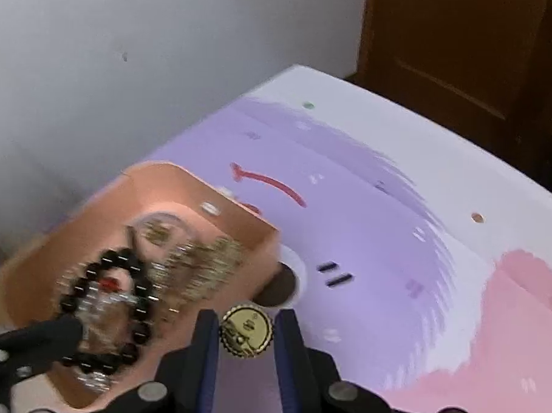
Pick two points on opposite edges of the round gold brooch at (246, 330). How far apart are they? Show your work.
True span: about 1.9 cm
Endpoints: (246, 305), (246, 358)
Span in the image = 358 - 305 = 53 px
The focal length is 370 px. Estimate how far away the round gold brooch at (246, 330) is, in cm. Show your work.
Depth = focal length * true span / span in the image = 370 * 1.9 / 53 = 13.3 cm
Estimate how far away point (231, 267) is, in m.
0.230
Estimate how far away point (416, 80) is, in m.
1.409
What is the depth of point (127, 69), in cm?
80.5
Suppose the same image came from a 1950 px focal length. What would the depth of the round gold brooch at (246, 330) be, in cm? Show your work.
Depth = focal length * true span / span in the image = 1950 * 1.9 / 53 = 69.9 cm
